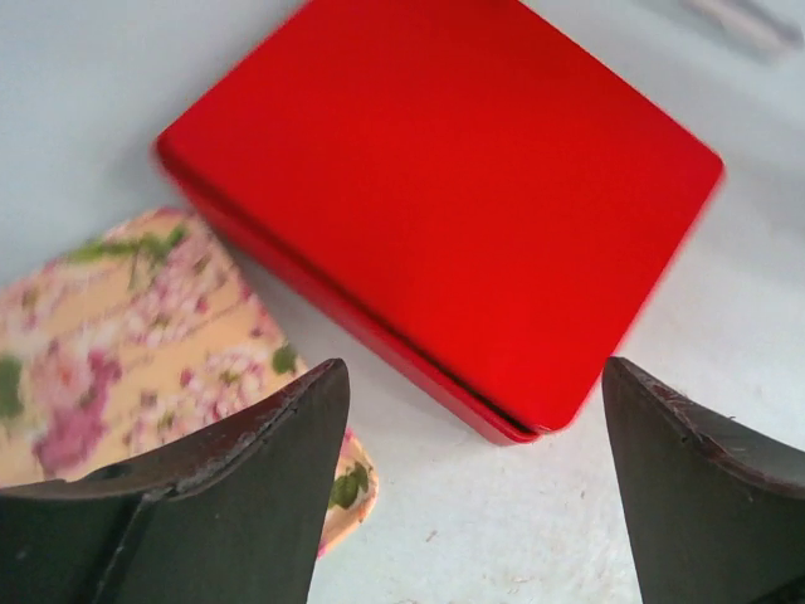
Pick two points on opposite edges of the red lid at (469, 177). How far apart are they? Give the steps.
Actual span ~ 24.3 cm
Edges: (277, 31), (639, 306)
Span in pixels = sqrt((639 - 277)**2 + (306 - 31)**2) = 455 px
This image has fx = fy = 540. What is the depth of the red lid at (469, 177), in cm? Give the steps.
Depth = focal length * actual span / span in pixels = 540 * 24.3 / 455 = 28.8 cm
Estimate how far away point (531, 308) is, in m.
0.268
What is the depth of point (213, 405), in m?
0.296
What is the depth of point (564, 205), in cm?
28.8
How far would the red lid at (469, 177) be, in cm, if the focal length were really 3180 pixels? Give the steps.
Depth = focal length * actual span / span in pixels = 3180 * 24.3 / 455 = 169.8 cm
